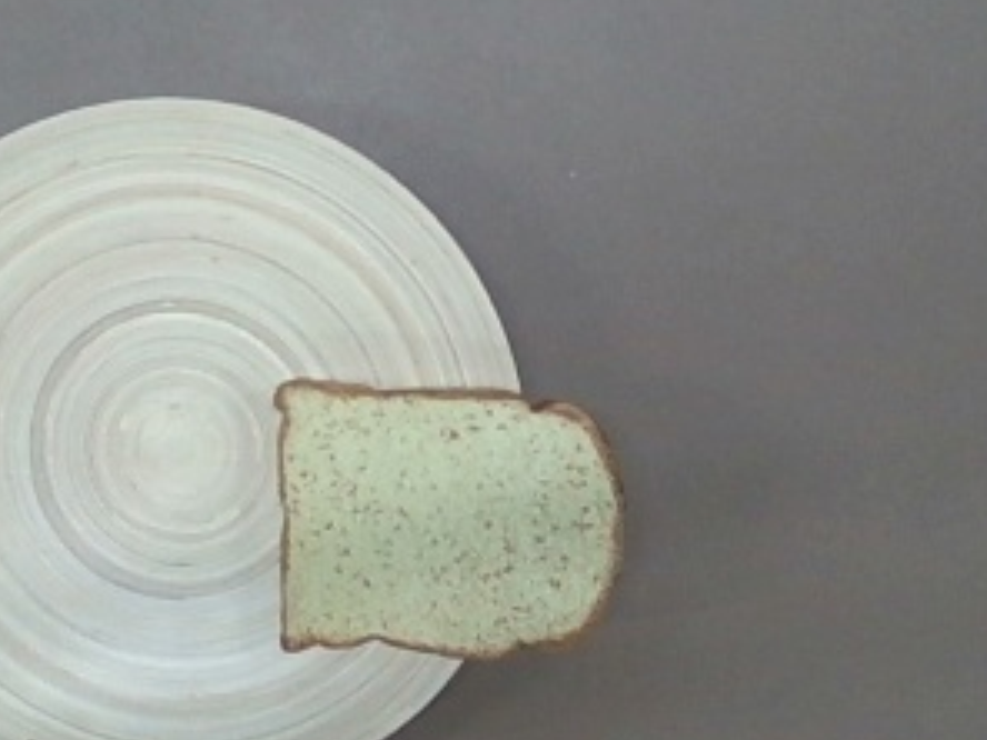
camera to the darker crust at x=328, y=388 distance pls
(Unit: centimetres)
54.7
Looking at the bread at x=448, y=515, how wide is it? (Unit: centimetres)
13.9
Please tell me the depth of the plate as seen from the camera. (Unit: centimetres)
56.3
